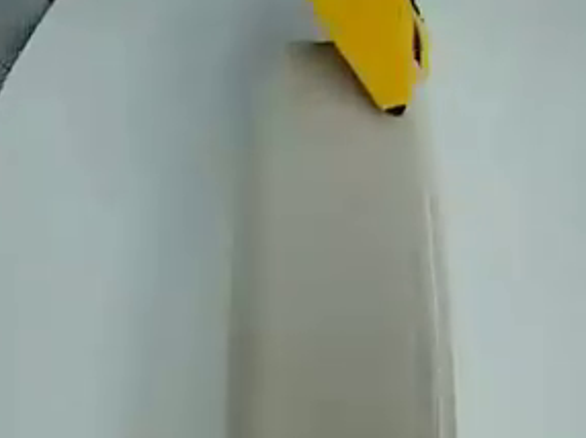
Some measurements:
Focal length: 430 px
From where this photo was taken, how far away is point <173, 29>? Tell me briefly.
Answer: About 23.8cm.
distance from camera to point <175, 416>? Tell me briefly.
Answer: Around 14.1cm.
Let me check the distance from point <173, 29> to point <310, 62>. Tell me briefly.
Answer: Straight line: 13.8cm.
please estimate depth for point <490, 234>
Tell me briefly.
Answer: Around 17.7cm.
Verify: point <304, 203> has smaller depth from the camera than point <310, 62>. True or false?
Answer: true
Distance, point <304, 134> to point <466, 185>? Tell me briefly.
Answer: approx 9.7cm
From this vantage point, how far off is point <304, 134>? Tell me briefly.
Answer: Approximately 12.8cm.
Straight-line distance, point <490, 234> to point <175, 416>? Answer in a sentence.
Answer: They're about 15.0cm apart.
